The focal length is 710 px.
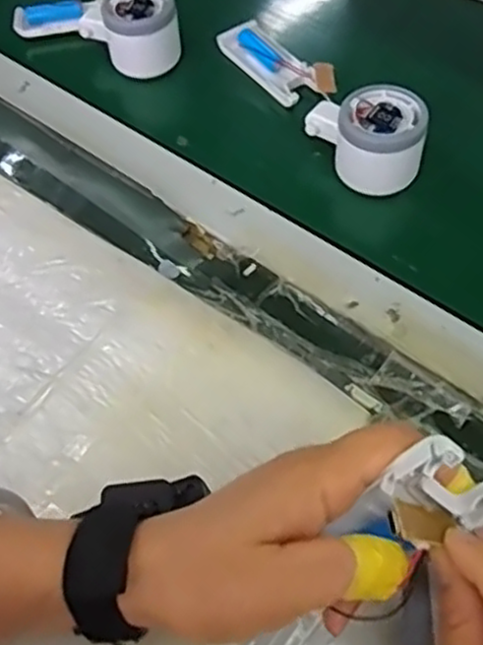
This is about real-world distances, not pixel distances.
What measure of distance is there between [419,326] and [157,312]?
0.160 m

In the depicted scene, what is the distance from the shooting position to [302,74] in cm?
56.7

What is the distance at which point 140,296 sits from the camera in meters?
0.450

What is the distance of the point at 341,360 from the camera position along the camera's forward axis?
1.404 ft

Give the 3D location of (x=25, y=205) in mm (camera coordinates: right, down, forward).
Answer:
(-156, -85, 511)

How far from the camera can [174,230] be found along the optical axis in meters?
0.483

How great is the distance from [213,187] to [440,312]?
18.2 centimetres

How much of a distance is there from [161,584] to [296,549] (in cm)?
5.2

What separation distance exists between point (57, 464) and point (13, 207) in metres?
0.207

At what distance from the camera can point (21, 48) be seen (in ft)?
2.087

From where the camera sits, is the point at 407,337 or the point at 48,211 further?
the point at 48,211

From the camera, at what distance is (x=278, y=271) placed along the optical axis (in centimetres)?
46.8

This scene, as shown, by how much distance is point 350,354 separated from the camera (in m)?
0.431

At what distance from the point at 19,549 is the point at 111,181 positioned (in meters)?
0.289

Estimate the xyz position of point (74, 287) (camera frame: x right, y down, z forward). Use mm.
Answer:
(-108, -23, 458)

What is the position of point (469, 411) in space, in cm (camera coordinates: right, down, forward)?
(12.8, 4.9, 40.3)

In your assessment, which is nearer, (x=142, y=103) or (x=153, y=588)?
(x=153, y=588)

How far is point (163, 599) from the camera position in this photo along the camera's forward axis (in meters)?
0.260

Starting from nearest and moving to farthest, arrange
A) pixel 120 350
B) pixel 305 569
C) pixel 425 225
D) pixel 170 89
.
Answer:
pixel 305 569, pixel 120 350, pixel 425 225, pixel 170 89

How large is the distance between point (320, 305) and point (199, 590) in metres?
0.234

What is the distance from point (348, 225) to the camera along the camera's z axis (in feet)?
1.664

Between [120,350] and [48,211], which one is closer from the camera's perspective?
[120,350]

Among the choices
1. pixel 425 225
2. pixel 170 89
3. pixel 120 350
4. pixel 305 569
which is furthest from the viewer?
pixel 170 89
